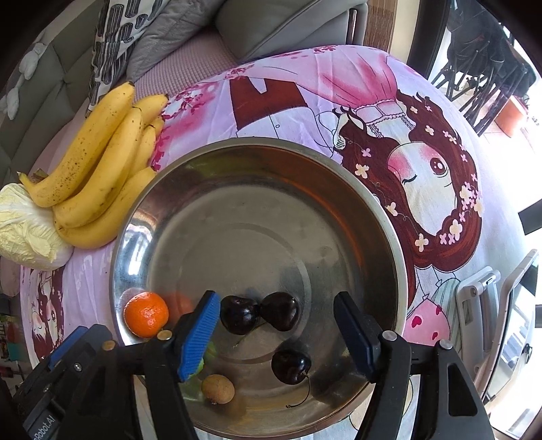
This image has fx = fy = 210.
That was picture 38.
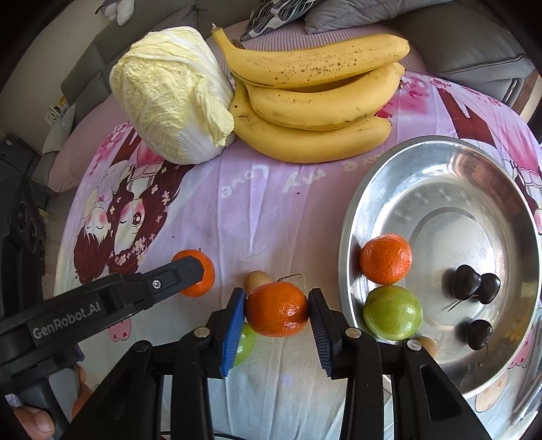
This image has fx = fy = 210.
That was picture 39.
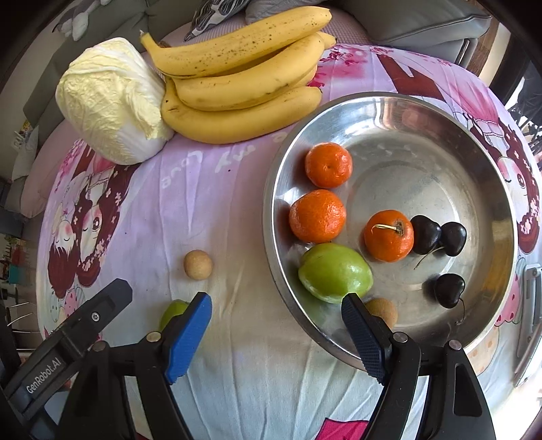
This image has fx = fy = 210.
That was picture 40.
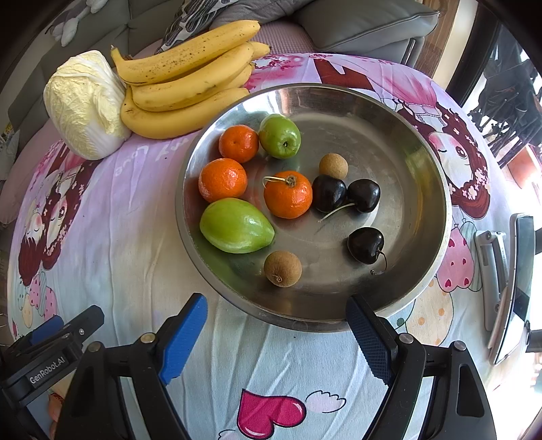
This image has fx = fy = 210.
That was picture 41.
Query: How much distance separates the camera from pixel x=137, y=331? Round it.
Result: Pixel x=137, y=331 sits about 6 inches away.
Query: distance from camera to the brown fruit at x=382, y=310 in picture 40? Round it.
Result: Close to 5 inches.
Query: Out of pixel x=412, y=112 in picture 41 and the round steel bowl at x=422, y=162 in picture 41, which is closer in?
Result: The round steel bowl at x=422, y=162 in picture 41 is closer.
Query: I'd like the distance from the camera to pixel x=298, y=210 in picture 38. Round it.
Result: That's 6 inches.
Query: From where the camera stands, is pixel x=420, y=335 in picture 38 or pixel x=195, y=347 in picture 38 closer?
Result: It looks like pixel x=195, y=347 in picture 38 is nearer.
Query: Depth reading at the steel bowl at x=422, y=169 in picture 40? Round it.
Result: Close to 6 inches.
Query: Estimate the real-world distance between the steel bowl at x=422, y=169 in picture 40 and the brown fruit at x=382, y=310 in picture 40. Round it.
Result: roughly 5 inches
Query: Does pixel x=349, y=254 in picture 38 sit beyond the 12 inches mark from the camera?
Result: no
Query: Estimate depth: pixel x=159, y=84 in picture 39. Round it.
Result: Approximately 4 inches.
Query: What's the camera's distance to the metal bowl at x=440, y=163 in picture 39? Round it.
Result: Somewhere near 6 inches.
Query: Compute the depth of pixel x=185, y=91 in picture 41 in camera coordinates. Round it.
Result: It's roughly 7 inches from the lens.
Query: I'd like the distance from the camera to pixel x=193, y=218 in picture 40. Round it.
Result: The depth is 7 inches.
